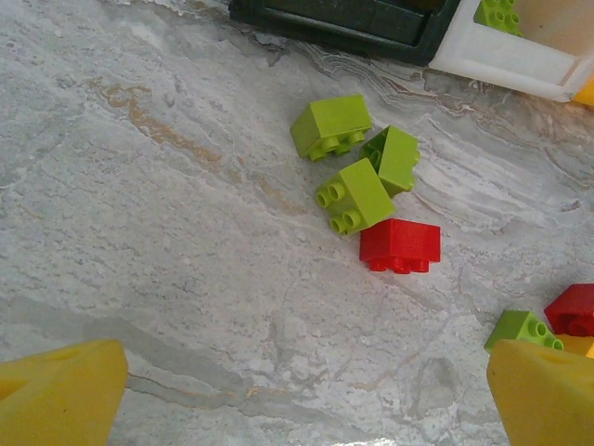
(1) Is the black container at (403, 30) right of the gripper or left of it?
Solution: Right
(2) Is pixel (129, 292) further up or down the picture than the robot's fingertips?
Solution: Up
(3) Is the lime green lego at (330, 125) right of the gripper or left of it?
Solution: Right
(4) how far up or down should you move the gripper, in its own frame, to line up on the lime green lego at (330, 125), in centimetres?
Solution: Up: 3.7 cm
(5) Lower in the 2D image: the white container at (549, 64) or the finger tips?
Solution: The finger tips
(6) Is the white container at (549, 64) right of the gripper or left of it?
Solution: Right
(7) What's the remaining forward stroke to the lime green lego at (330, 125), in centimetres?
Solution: 11.7 cm
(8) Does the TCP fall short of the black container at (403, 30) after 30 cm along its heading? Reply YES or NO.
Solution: NO
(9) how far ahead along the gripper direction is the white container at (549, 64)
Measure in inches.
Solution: 7.6 in
